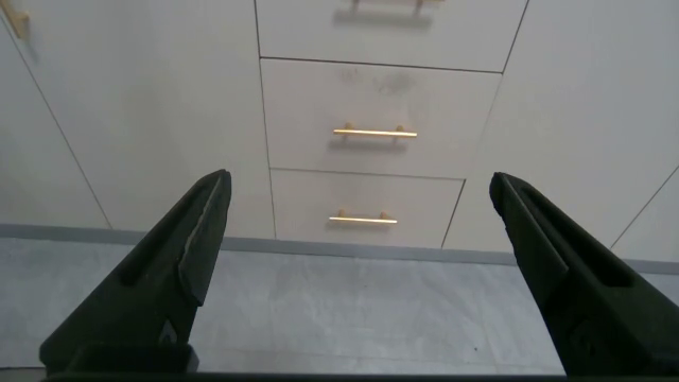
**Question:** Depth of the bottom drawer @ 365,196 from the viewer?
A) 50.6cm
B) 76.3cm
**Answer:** B

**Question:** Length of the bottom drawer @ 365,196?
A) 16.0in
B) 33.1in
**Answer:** A

